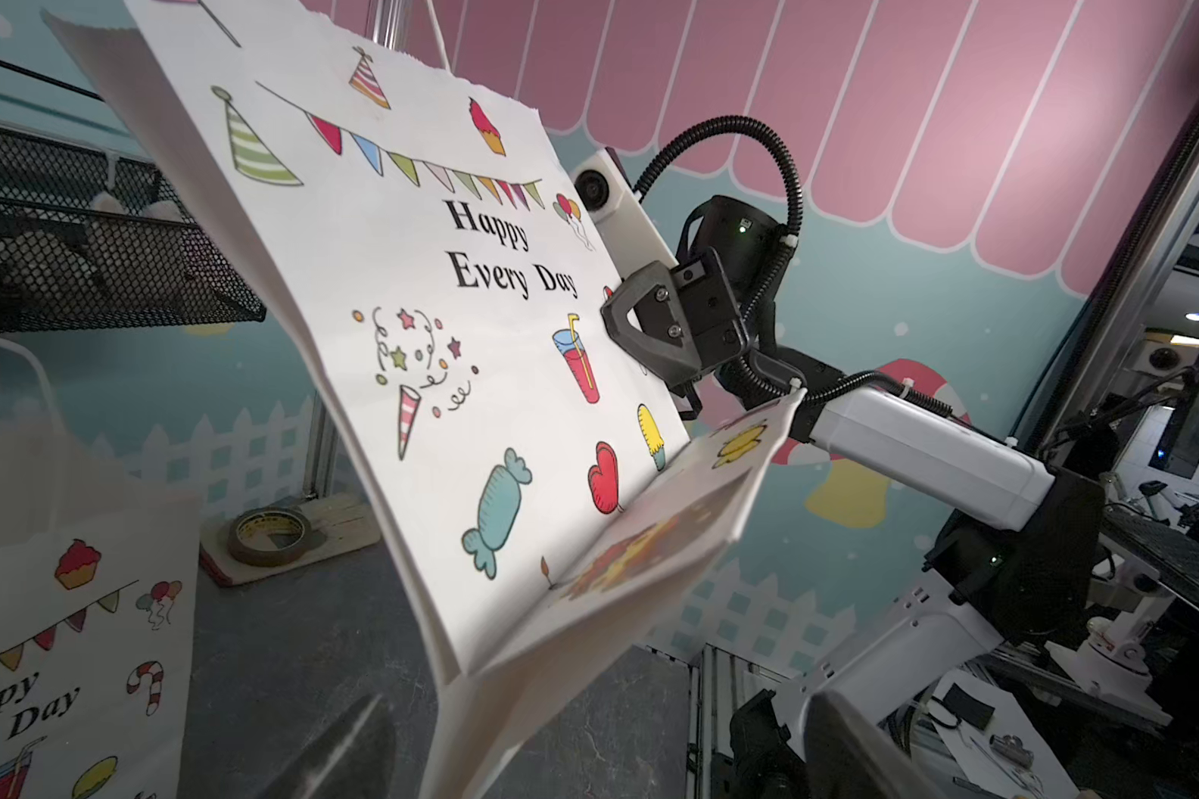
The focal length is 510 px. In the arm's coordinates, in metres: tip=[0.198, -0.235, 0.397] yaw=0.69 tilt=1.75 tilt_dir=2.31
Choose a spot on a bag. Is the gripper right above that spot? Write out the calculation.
Bag: pixel (26, 559)
Spot straight below the gripper: (591, 727)
Gap right in the picture ≈ -0.264 m
Gap up in the picture ≈ 0.152 m
Picture right, in the arm's axes = (cos(yaw), sin(yaw)) = (cos(0.69), sin(0.69)) = (0.771, 0.637)
Picture up, in the arm's axes = (-sin(yaw), cos(yaw)) = (-0.637, 0.771)
Move = gap right · picture right + gap up · picture up = -0.264 · (0.771, 0.637) + 0.152 · (-0.637, 0.771) = (-0.300, -0.051) m
New position = tip + move = (0.198, -0.235) + (-0.300, -0.051) = (-0.102, -0.286) m
Distance to move = √((-0.300)² + (-0.051)²) = 0.304 m
Lined up (within 0.02 m)? 0.304 ≥ 0.02, so no
